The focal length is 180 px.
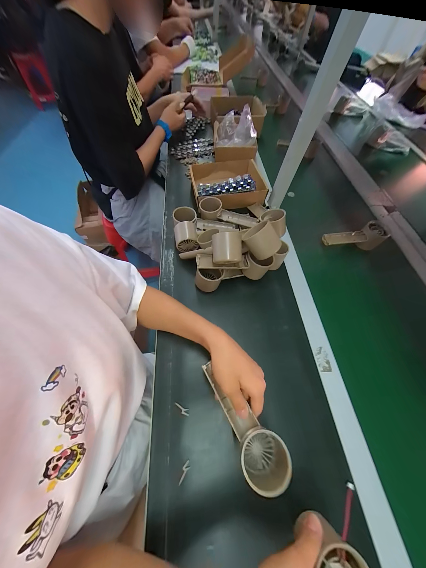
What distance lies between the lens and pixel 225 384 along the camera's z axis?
0.790 feet

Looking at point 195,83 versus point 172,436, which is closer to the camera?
point 172,436

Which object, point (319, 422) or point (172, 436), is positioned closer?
point (172, 436)

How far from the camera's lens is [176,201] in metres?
0.55

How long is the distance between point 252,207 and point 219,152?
268 mm

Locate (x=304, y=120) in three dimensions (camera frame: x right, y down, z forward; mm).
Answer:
(187, -333, 371)

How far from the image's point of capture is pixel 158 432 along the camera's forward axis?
291 millimetres

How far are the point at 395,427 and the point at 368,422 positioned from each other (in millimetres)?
57

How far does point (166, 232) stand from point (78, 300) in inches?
13.12

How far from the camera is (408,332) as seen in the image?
541 mm

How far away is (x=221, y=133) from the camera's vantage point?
710 mm

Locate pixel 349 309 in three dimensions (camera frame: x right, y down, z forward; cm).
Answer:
(46.1, 8.5, 61.4)

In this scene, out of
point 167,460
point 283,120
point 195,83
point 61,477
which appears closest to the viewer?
point 61,477

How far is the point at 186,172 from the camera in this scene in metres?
0.62

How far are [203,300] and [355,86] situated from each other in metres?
1.90

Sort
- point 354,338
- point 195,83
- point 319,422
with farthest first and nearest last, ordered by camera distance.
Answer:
point 195,83 > point 354,338 > point 319,422

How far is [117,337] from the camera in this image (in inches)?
9.48

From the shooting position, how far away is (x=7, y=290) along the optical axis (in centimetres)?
14.2

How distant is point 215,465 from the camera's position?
0.28m

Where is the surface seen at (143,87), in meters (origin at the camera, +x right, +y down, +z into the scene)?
(-0.401, -1.132, 1.050)

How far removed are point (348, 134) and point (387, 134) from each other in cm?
38.9

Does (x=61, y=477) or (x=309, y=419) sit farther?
(x=309, y=419)

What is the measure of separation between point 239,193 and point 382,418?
0.75m
